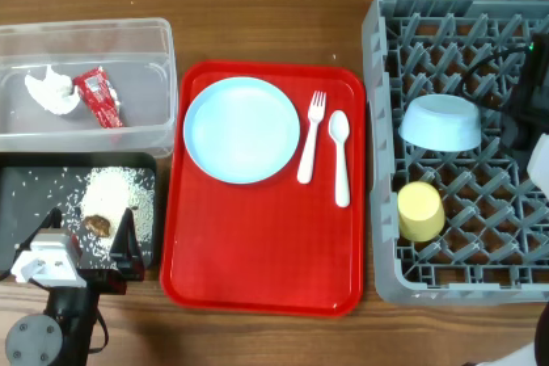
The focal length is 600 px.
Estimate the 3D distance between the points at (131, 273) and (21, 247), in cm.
13.4
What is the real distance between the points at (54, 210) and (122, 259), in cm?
13.1
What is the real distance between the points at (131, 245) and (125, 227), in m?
0.034
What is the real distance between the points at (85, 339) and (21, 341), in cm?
9.8
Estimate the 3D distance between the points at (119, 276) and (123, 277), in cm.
0.6
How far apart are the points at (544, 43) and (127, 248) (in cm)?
52.0
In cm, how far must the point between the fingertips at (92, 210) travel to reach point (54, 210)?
4.8
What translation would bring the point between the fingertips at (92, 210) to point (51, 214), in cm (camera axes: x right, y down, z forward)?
-4.9, 0.5, -0.6
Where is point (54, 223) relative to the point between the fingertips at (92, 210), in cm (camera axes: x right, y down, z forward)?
-5.0, 1.7, 0.5
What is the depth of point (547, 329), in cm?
49.2
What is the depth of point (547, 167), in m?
0.590
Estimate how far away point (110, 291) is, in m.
0.722
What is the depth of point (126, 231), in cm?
71.2
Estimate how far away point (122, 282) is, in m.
0.721
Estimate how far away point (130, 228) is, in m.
0.740
